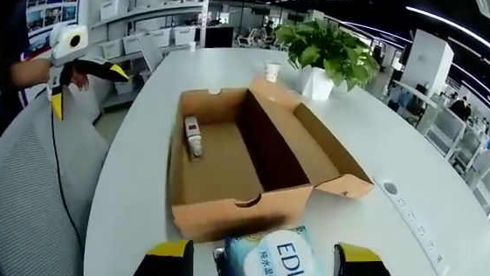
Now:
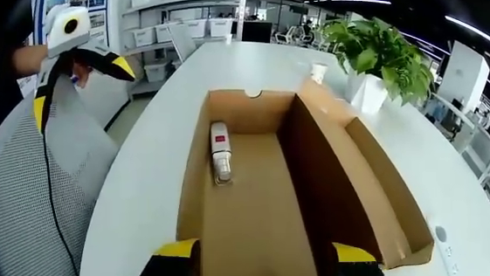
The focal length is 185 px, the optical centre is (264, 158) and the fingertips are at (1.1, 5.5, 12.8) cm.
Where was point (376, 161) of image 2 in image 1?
[320, 135]
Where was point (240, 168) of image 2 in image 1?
[208, 147]
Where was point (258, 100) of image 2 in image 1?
[219, 96]
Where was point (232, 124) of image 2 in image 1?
[201, 116]
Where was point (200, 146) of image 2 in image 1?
[179, 130]
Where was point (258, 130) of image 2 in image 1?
[220, 119]
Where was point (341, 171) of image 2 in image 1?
[284, 145]
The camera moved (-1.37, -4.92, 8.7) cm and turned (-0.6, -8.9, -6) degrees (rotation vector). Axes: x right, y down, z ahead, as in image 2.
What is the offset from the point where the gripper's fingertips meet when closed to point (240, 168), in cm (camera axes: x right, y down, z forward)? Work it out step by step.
Match in image 1: (208, 147)
Lens distortion: small
Corrected for the turn = (208, 147) rotated by (0.6, 8.9, 6) degrees = (240, 141)
Parallax in y = 141 - 168 = -27 px
Pixels from centre = 141 - 158 = -17 px
Depth = (focal length · move down - pixels from centre · move ahead) / parallax = (185 · (-4.92) - (-17) · 8.7) / (-27) = (-910.2 - (-147.9)) / (-27) = -762.3 / (-27) = 28.2 cm
Right of the camera = (x - centre x) · depth / focal length = (240 - 264) · 28.2 / 185 = -3.7 cm
Down from the camera = (y - centre y) · depth / focal length = (168 - 158) · 28.2 / 185 = 1.5 cm
From the fingertips = (right, down, depth) - fingertips = (-3.7, 1.5, 28.2) - (1.1, 5.5, 12.8) = (-4.8, -4.0, 15.4) cm
Is that point where the fingertips would close? no
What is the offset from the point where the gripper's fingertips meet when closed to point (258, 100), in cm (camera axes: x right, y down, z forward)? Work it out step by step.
Match in image 1: (219, 96)
Lens distortion: small
Corrected for the turn = (219, 96) rotated by (0.6, 8.9, 6) degrees = (255, 92)
Parallax in y = 92 - 100 = -8 px, too small to triangulate
Estimated depth ≈ 30.4 cm
Right of the camera ≈ -0.9 cm
Down from the camera ≈ -10.0 cm
From the fingertips = (right, down, depth) - fingertips = (-0.9, -10.0, 30.4) - (1.1, 5.5, 12.8) = (-2.0, -15.5, 17.6) cm
Is that point where the fingertips would close? no
